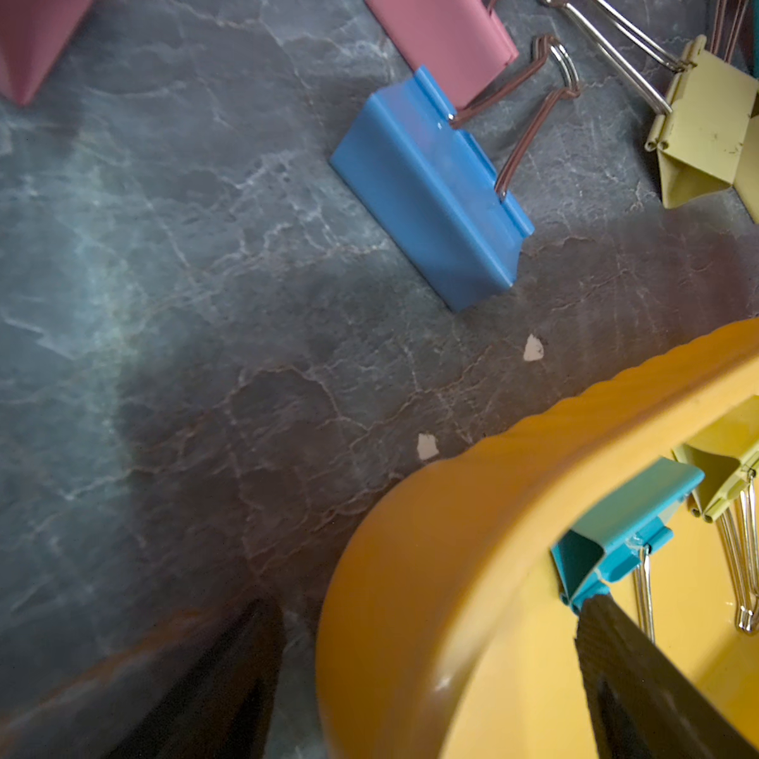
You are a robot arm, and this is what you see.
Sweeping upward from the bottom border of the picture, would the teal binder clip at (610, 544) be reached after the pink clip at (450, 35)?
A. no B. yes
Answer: A. no
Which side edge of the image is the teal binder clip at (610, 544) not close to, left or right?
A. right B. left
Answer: B. left
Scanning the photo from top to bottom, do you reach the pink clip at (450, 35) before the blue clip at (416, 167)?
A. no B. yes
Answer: B. yes
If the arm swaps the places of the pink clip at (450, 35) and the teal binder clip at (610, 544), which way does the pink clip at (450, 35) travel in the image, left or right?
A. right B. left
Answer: A. right
